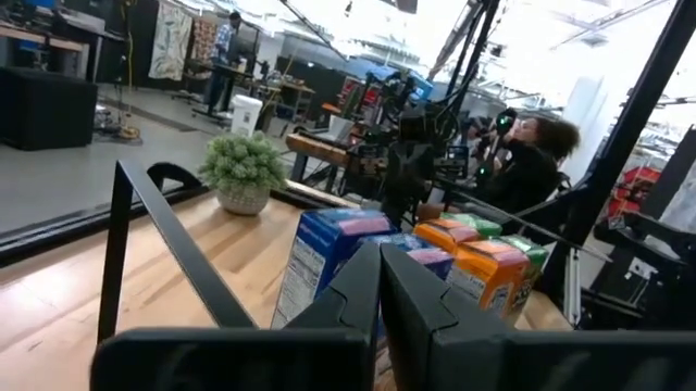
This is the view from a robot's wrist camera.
Prompt: Which is further off, the spot at pixel (476, 284) or the spot at pixel (495, 196)?
A: the spot at pixel (476, 284)
B: the spot at pixel (495, 196)
Response: B

Prompt: the spot at pixel (323, 61) further from lens than the spot at pixel (538, 229)
A: Yes
B: No
Response: A

Prompt: Answer this for the image: the spot at pixel (480, 162) closer to the camera than the spot at pixel (460, 153)?
A: Yes
B: No
Response: B

Prompt: Can you estimate how far the spot at pixel (92, 84) is from the spot at pixel (538, 229)?
A: 3.73 m
B: 5.57 m
Response: A

